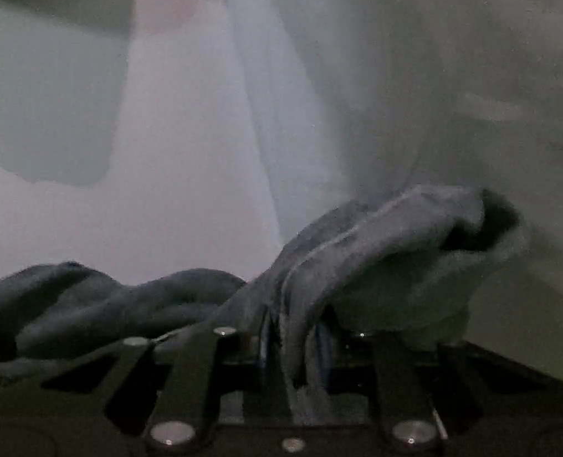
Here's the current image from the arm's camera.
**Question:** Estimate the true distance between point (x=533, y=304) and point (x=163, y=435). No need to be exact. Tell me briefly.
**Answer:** The distance separating point (x=533, y=304) and point (x=163, y=435) is roughly 24 cm.

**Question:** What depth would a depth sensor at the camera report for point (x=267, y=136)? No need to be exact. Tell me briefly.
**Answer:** Looking through the camera, point (x=267, y=136) is about 44 cm away.

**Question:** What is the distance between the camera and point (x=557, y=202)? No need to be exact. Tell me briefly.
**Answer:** Looking through the camera, point (x=557, y=202) is about 18 cm away.

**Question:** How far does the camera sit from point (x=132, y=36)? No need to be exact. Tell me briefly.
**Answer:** The estimated depth of point (x=132, y=36) from the camera is 39 cm.

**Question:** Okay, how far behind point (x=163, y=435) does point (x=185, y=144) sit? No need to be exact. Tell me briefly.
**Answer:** Compared with point (x=163, y=435), point (x=185, y=144) is farther from the lens by 38 cm.

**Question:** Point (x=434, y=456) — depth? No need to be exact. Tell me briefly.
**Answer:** From the viewpoint of this photo, point (x=434, y=456) is 5 cm away.

